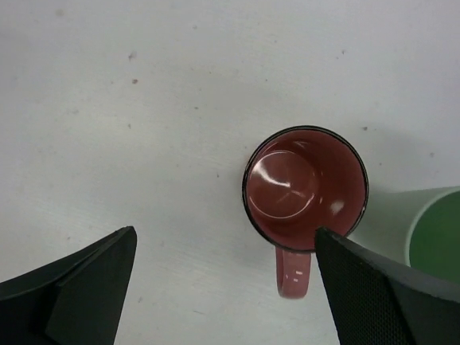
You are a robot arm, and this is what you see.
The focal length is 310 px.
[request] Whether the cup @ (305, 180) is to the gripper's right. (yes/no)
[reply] yes
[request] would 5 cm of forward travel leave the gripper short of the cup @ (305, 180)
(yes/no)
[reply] yes
